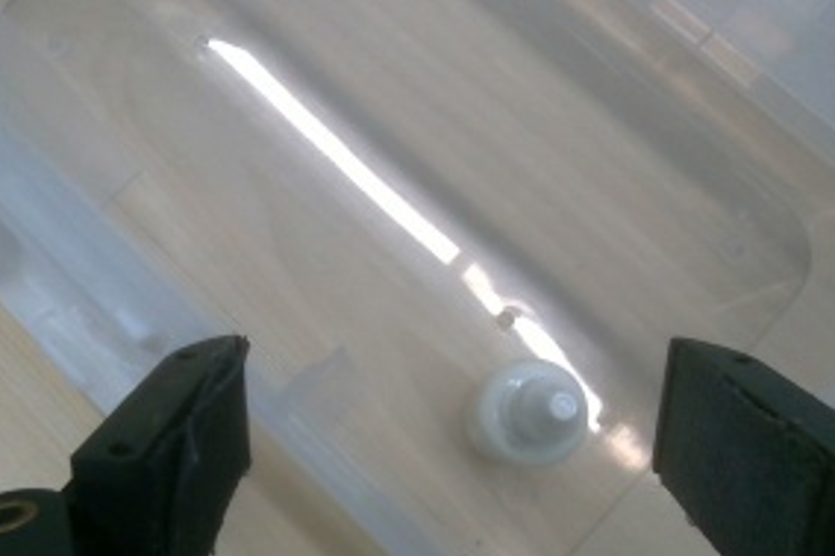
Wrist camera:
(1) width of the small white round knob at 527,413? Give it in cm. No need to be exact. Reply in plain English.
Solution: A grasp on the small white round knob at 527,413 requires a jaw opening of about 4 cm.
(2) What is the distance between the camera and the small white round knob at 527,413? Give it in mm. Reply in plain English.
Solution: The small white round knob at 527,413 appears at a camera distance of 229 mm.
